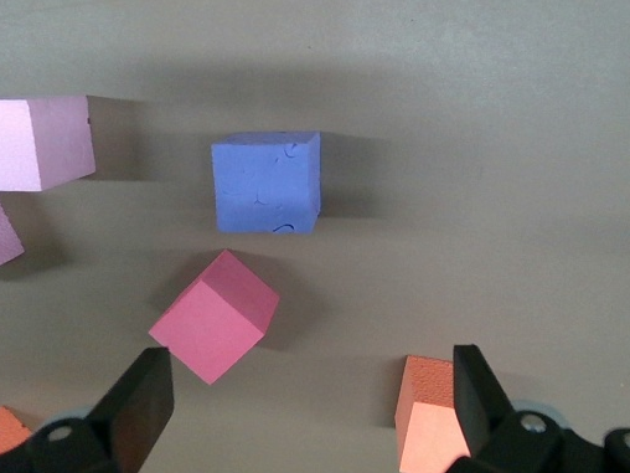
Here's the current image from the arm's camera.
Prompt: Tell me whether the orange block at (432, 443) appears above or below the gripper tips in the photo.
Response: below

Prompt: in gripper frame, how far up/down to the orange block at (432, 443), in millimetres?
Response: down by 152mm

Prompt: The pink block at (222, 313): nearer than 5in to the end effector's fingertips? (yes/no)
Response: no

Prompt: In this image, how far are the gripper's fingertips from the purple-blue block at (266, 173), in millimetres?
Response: about 160mm

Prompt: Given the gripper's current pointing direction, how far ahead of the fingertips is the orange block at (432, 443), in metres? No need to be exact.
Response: about 0.16m

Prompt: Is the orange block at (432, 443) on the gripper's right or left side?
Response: right

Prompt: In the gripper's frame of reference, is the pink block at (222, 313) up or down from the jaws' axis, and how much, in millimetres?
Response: down by 52mm

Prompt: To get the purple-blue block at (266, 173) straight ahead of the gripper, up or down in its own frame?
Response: up

